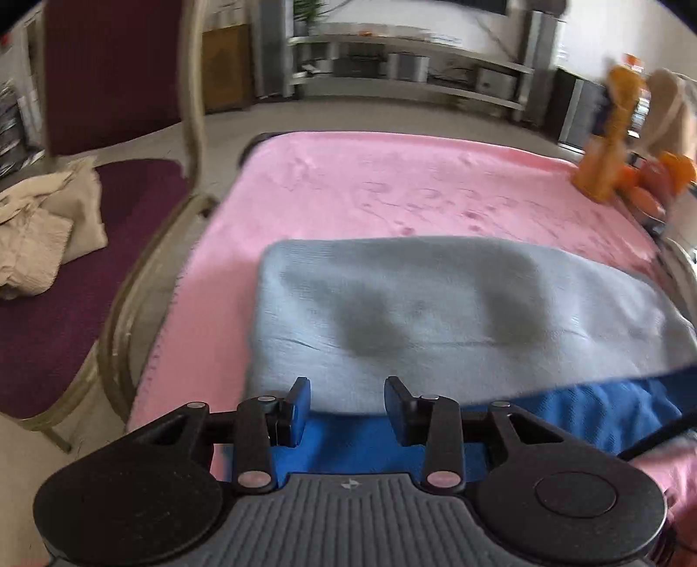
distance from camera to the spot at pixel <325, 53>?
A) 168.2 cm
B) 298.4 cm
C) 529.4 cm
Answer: A
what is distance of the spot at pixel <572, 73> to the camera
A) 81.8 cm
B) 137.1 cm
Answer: B
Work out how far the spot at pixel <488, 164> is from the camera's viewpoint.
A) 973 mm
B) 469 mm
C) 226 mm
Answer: B
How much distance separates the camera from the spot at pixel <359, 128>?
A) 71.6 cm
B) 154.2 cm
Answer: B
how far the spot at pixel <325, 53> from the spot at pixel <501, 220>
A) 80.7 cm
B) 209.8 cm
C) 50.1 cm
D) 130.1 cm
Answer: B
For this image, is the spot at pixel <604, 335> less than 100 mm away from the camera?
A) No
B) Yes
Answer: A
